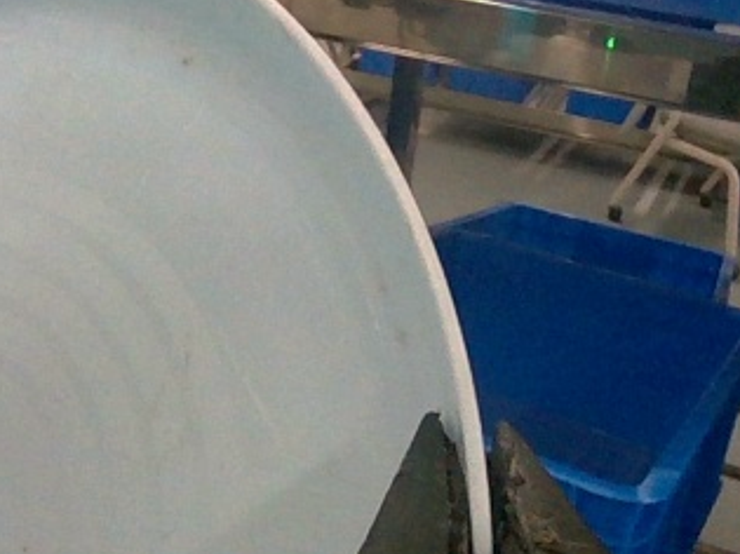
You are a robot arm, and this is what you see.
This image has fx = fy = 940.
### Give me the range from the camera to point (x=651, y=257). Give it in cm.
132.7

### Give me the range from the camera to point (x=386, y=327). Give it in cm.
9.9

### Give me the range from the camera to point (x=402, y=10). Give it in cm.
54.8

